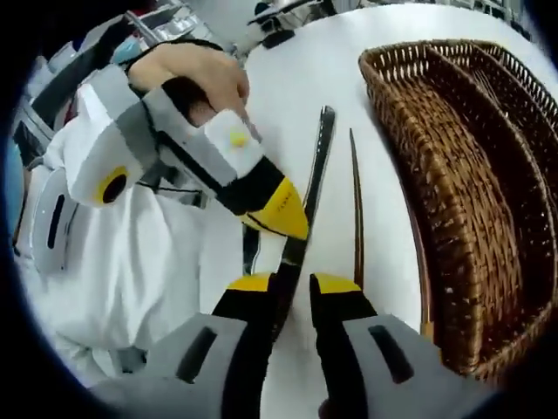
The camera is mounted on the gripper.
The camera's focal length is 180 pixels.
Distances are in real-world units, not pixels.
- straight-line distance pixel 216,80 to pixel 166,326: 12.7 inches
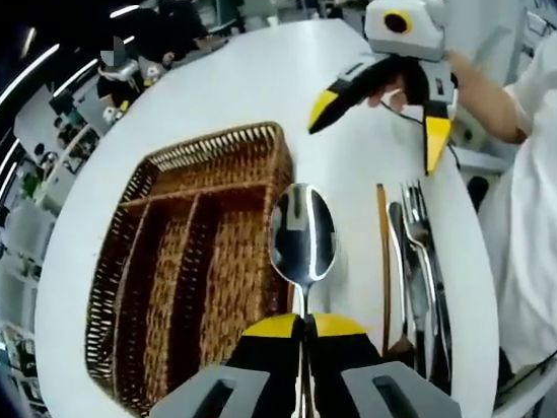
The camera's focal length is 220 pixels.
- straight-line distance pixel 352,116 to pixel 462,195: 7.5 inches
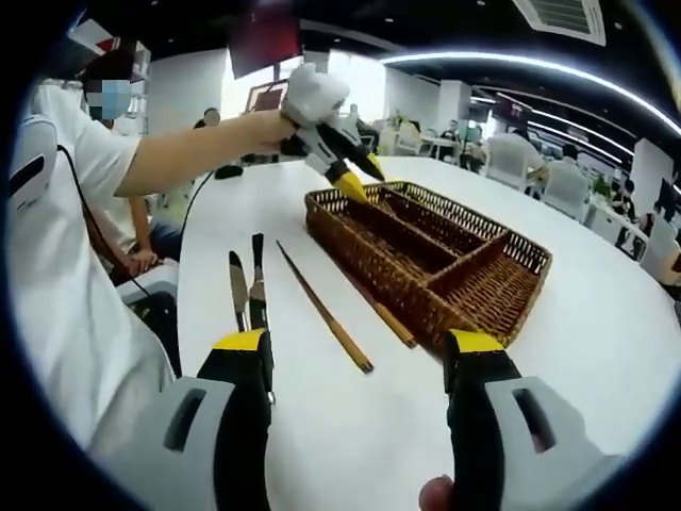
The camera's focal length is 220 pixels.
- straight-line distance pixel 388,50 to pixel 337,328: 197.8 inches
